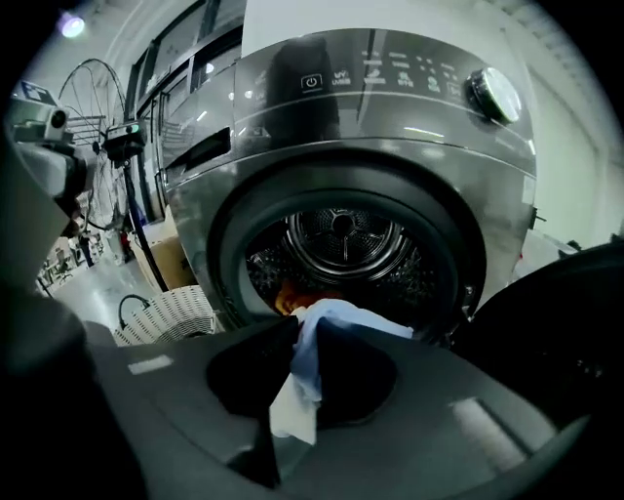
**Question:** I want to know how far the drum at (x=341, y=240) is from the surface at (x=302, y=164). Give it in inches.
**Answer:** 22.3

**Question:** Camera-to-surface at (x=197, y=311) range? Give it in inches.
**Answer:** 17.9

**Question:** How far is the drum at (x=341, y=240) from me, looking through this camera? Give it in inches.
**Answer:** 26.3

